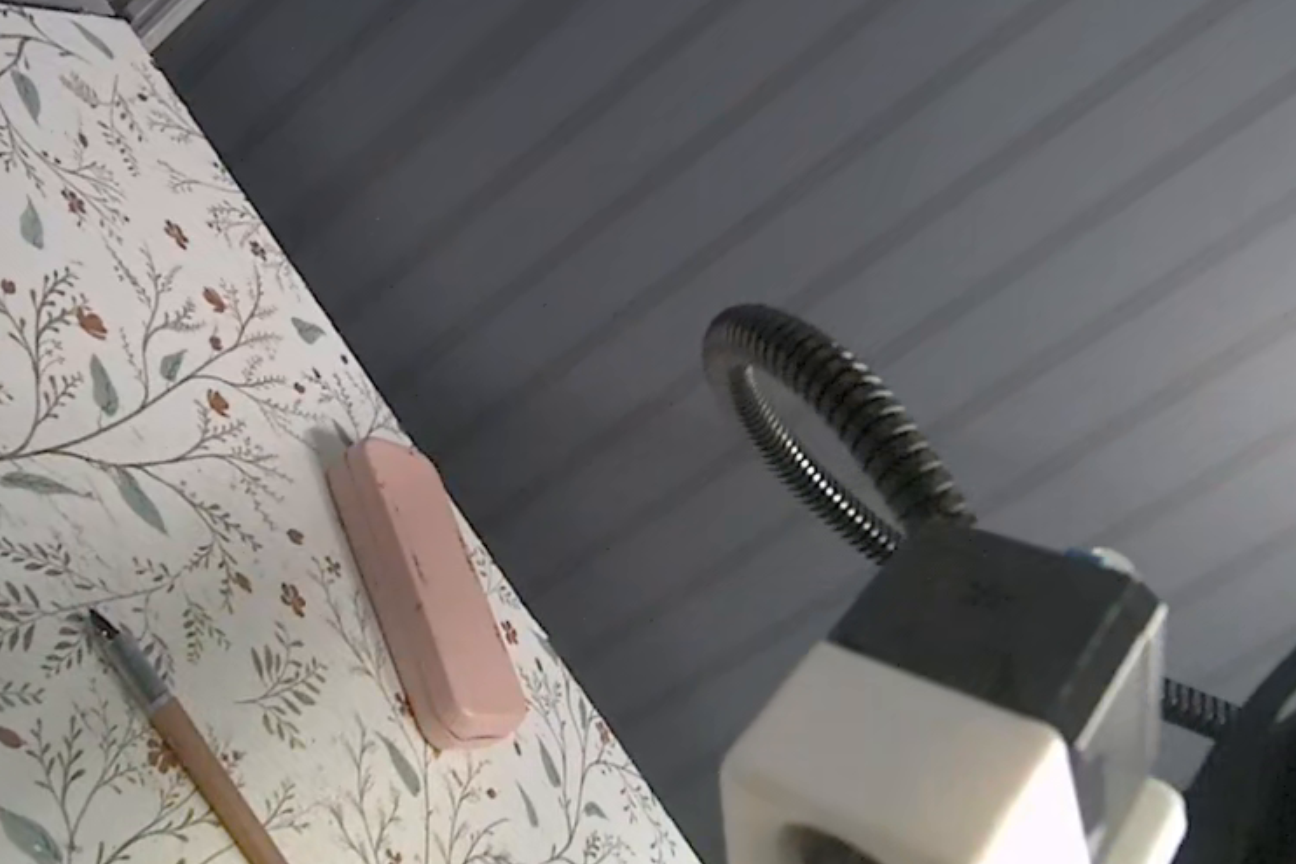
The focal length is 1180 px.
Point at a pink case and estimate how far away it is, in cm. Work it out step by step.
Location: (416, 571)
Endpoints: (366, 441), (484, 745)
Size in pixels = √((484 − 366)² + (745 − 441)²) = 326 px
Actual size ≈ 16.5 cm
Depth = focal length × actual size ÷ size in pixels = 1180 × 16.5 ÷ 326 = 59.7 cm
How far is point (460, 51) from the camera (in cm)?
74.5
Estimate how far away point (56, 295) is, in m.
0.524
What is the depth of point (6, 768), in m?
0.378
